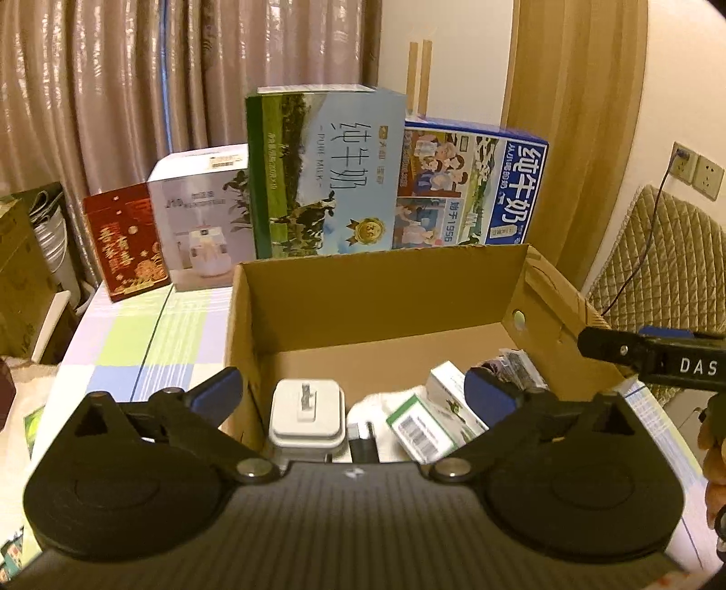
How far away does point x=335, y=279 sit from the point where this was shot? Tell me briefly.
Around 34.0 centimeters.
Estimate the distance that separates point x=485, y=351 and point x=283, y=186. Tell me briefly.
That's roughly 33.5 centimeters.
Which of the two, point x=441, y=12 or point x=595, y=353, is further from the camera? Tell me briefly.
Point x=441, y=12 is the more distant one.
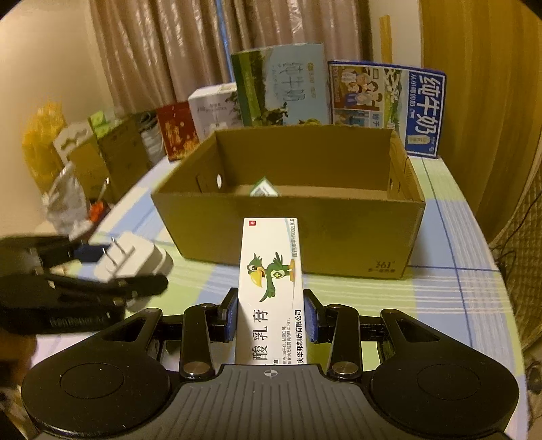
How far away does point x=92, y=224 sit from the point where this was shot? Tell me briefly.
Around 94.4 centimeters.
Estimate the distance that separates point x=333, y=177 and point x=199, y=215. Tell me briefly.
That's roughly 27.2 centimeters.
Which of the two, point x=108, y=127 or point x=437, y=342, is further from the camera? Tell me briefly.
Point x=108, y=127 is the more distant one.
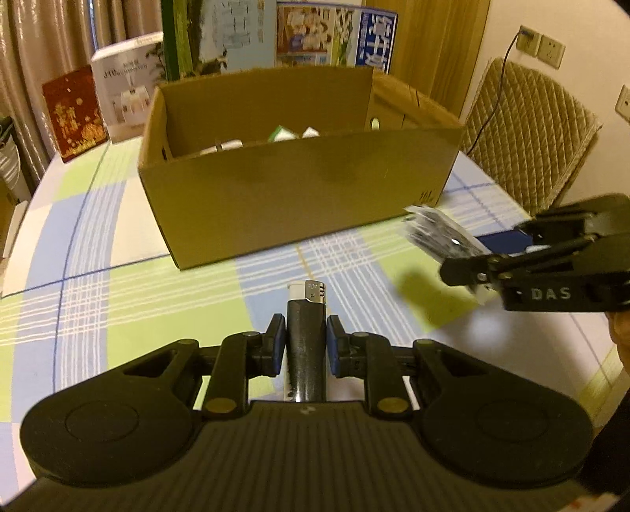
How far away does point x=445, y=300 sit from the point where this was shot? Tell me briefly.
Around 28.5 centimeters.
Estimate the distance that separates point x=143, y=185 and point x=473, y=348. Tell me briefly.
That's roughly 33.1 centimeters.
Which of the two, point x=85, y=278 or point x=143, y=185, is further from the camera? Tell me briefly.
Point x=85, y=278 is the more distant one.
